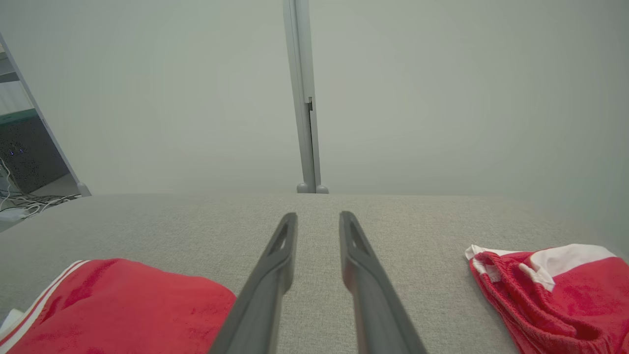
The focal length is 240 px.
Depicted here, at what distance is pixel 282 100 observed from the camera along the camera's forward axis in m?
0.680

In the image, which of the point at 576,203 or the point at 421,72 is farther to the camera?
the point at 576,203

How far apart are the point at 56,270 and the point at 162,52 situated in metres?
0.632

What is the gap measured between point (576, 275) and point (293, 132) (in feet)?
2.127

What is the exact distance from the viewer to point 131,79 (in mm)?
732

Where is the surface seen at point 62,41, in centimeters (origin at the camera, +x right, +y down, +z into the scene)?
(-78.6, -48.3, 71.0)

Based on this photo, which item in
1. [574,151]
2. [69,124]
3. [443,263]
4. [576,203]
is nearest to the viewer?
[443,263]

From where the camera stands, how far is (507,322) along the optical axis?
19.9 centimetres

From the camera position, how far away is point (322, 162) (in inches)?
28.91

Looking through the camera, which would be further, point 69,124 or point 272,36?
point 69,124

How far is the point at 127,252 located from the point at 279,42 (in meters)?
0.575

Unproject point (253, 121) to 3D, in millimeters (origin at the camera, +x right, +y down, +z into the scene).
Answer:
(-179, -223, 726)

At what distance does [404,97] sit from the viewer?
601 millimetres

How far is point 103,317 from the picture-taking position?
0.196 metres

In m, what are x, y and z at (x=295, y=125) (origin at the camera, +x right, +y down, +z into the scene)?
(-0.052, -0.207, 0.709)

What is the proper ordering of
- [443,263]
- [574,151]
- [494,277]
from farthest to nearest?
[574,151], [443,263], [494,277]

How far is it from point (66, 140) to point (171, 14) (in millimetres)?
693

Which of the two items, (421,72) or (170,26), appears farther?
(170,26)

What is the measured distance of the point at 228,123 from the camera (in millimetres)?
744

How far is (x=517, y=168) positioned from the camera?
2.048 ft

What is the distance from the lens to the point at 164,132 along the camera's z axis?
2.628 feet

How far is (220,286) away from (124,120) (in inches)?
34.18

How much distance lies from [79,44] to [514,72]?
1199mm
